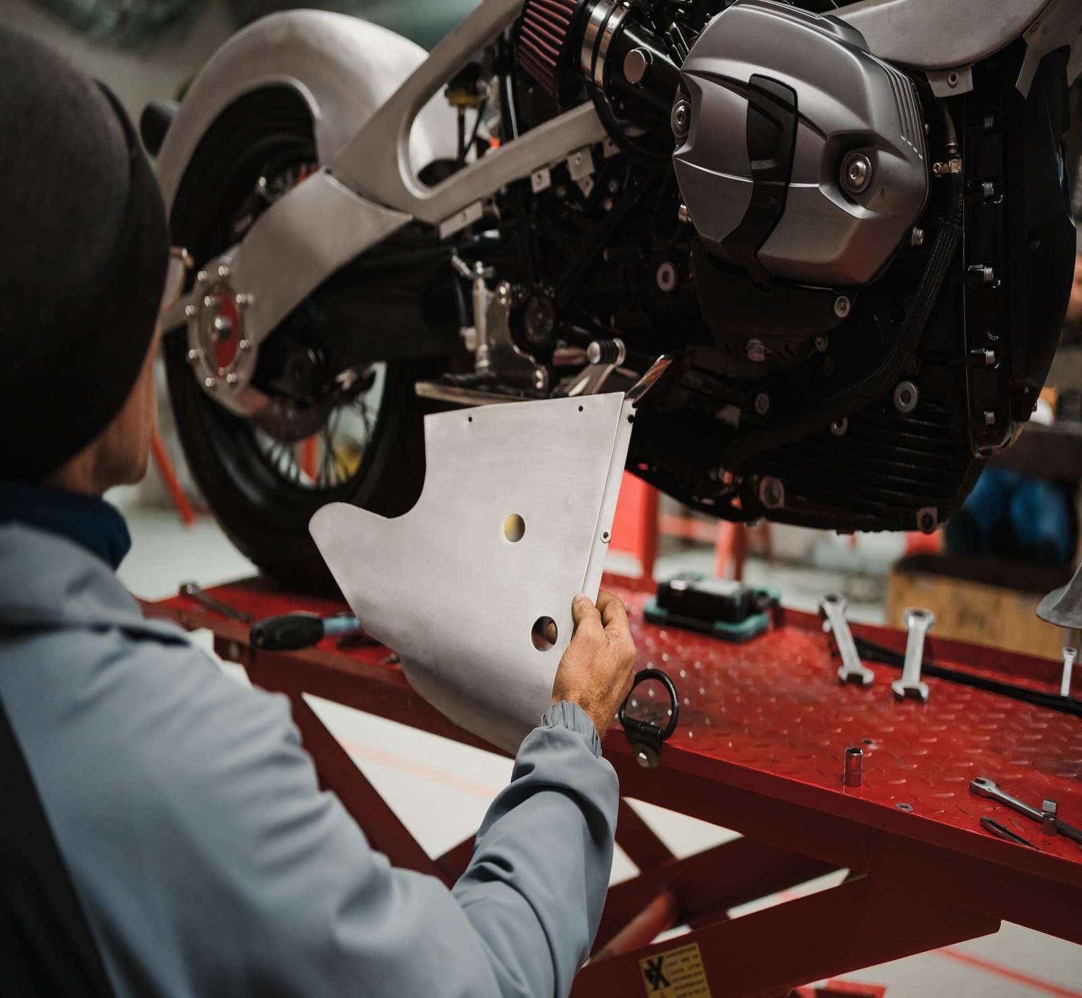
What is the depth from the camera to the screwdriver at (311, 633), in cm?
153.0
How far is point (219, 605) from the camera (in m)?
1.72
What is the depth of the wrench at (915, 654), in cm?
139.0
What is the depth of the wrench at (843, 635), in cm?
148.5
